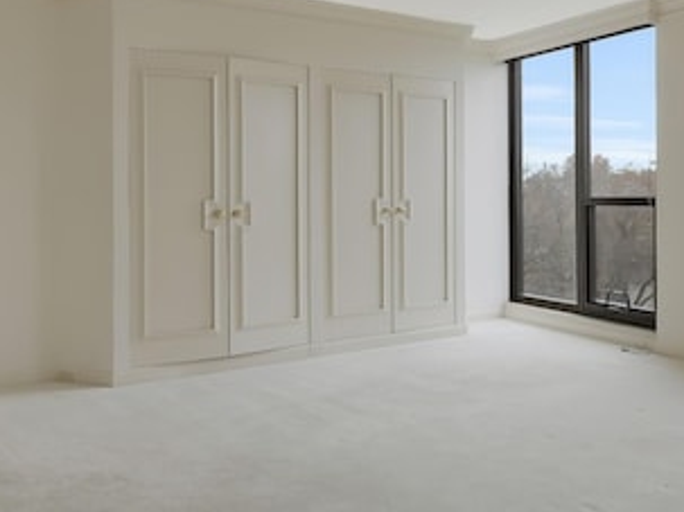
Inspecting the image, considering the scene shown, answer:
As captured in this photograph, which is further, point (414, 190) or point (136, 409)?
point (414, 190)

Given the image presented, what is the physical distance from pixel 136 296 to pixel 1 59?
1.56 metres

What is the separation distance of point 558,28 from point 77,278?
3783 mm

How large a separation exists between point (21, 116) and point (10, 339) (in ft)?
4.27

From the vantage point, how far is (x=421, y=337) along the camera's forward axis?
5.61 m

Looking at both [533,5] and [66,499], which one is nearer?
[66,499]

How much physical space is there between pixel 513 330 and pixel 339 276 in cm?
156

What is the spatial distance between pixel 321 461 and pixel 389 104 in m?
2.92

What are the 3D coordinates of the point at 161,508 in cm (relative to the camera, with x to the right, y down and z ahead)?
(-60, 87, 287)

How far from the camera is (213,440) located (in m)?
3.60

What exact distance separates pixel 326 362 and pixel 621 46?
3.13 meters

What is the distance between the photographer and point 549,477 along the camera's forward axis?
2861mm

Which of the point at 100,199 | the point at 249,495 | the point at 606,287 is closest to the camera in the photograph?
the point at 249,495

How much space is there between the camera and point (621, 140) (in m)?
5.37

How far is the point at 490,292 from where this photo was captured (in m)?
6.54

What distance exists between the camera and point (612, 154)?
546 centimetres

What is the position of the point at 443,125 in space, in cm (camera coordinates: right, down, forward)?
(77, -99, 563)

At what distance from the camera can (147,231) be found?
4766mm

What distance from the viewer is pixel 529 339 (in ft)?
18.2

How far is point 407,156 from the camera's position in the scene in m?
5.49

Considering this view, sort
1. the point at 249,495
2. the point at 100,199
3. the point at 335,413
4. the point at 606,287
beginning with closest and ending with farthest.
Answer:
1. the point at 249,495
2. the point at 335,413
3. the point at 100,199
4. the point at 606,287

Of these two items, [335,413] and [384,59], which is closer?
[335,413]

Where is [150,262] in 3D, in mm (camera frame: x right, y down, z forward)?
(-1090, 27, 4781)
